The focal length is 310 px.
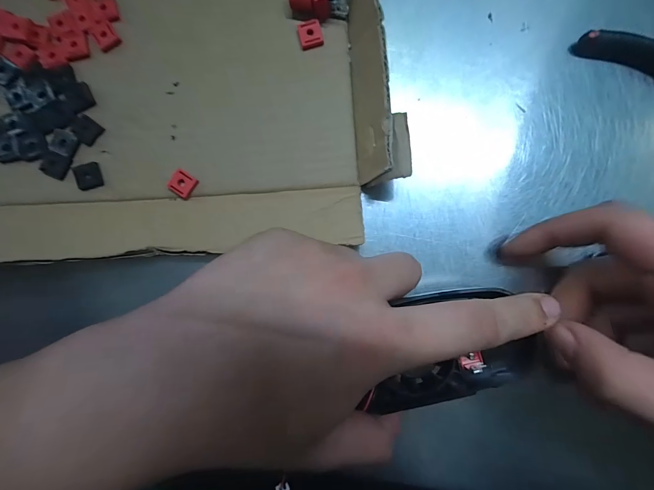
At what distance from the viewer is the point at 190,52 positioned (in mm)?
187

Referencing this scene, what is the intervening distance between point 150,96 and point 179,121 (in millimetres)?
22

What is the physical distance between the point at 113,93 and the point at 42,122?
0.044 metres

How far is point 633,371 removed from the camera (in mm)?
117

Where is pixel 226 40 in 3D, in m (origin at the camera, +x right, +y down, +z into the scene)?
(-0.062, -0.127, 0.194)

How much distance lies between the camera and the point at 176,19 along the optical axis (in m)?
0.187

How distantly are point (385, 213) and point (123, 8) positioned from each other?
0.636 feet

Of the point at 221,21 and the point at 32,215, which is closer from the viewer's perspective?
the point at 221,21

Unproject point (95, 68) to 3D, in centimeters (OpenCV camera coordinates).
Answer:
(-13.5, -10.3, 18.3)

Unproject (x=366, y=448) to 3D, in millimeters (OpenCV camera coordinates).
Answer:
(17, 88, 135)

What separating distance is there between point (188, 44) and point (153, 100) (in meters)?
0.040

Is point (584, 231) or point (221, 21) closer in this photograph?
point (584, 231)

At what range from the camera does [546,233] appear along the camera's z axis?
15.3 cm

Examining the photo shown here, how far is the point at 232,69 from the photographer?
0.198 m

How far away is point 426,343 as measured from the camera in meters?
0.117

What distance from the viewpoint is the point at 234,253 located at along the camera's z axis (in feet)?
0.431

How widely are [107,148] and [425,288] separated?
20.0cm

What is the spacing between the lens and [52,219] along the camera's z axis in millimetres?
270

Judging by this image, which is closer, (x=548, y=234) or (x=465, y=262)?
(x=548, y=234)

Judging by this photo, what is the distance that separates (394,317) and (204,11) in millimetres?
208

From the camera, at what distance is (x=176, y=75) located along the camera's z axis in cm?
18.4

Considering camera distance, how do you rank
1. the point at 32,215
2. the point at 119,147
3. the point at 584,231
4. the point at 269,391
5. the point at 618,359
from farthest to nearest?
the point at 32,215 > the point at 119,147 > the point at 584,231 > the point at 618,359 > the point at 269,391

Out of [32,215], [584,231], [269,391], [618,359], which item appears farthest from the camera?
[32,215]
